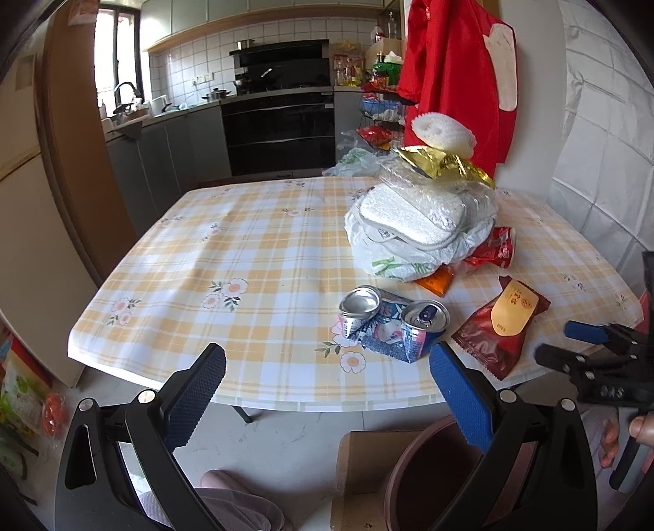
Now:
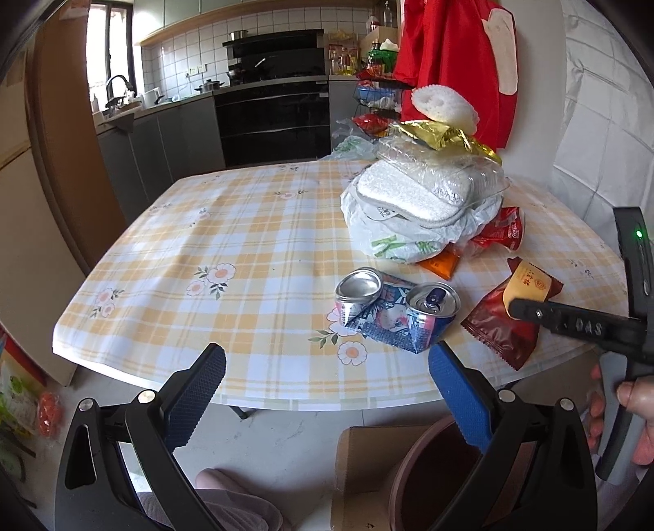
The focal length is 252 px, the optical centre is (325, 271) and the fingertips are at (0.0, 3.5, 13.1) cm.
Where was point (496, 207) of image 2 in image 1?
[487, 230]
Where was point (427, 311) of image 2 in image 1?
[420, 326]
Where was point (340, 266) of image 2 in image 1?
[343, 283]
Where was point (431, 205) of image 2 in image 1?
[426, 229]
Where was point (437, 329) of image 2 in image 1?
[427, 342]
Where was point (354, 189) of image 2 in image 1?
[357, 211]
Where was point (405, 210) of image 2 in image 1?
[403, 234]
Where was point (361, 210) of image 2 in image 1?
[363, 232]
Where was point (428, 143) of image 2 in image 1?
[426, 171]
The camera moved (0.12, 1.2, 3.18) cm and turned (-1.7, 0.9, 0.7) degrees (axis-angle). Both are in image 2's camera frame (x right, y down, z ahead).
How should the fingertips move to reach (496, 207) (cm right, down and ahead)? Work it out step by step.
Match in image 1: (487, 230)
Lens distortion: too large to triangulate
Estimated depth ≈ 23.4 cm
Right of the camera ≈ 19.6 cm
Down from the camera ≈ -7.3 cm
Offset = (right, down, depth) - fingertips = (19.6, -7.3, 23.4) - (0.0, 3.5, 13.1) = (19.6, -10.8, 10.3) cm
If I closed now, would that point be between the fingertips? no
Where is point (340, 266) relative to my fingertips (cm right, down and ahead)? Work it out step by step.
Match in image 1: (343, 283)
Lens distortion: small
Corrected for the turn = (343, 283) rotated by (1.7, -0.9, -0.7) degrees = (339, 275)
Parallax in y = 275 - 266 = 9 px, too small to triangulate
Estimated depth ≈ 30.9 cm
Right of the camera = (x - centre x) × depth / focal length = (340 - 325) × 30.9 / 252 = 1.8 cm
Down from the camera = (y - centre y) × depth / focal length = (266 - 271) × 30.9 / 252 = -0.6 cm
Offset = (right, down, depth) - fingertips = (1.8, -0.6, 30.9) - (0.0, 3.5, 13.1) = (1.8, -4.1, 17.8) cm
If I closed now, would that point be between the fingertips? no
